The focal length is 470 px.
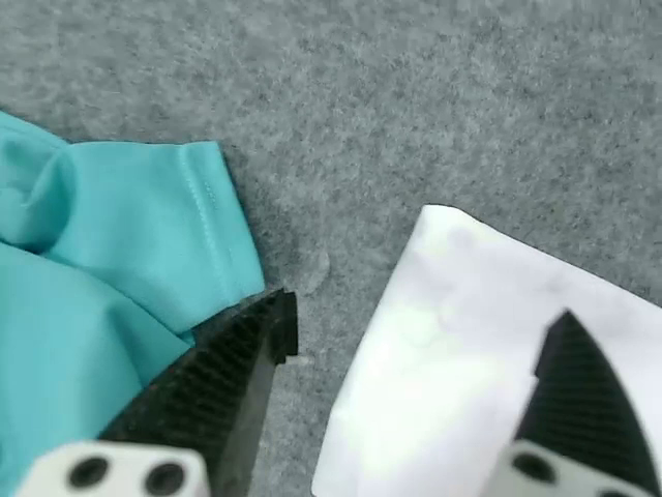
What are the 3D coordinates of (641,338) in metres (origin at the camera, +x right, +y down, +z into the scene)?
(0.142, 0.043, 0.212)

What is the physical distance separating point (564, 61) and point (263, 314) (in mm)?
185

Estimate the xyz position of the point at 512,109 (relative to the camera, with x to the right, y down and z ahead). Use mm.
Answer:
(85, -60, 214)

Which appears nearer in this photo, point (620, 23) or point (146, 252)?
point (146, 252)

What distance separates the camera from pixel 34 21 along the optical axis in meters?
0.187

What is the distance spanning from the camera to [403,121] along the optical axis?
0.685 feet

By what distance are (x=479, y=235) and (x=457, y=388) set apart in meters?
0.069

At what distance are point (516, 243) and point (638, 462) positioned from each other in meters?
0.134

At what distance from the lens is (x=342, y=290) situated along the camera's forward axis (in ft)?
0.699

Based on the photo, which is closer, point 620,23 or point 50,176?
point 50,176

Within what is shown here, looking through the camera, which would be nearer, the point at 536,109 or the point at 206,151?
the point at 206,151

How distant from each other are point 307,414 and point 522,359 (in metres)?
0.100

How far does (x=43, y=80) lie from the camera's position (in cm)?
19.0

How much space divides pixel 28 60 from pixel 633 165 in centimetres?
27.2

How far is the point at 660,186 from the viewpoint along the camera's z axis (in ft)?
0.750

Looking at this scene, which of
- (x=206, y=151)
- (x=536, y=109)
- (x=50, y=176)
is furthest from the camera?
(x=536, y=109)

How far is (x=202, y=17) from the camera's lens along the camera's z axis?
7.66 inches

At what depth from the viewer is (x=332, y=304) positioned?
8.39 inches

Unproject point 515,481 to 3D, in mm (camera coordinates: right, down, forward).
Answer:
(29, 37, 72)

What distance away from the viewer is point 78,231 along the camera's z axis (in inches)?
6.56

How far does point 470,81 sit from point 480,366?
12.6 centimetres

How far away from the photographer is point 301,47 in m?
0.200

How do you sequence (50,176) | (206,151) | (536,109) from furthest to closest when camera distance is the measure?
(536,109), (206,151), (50,176)
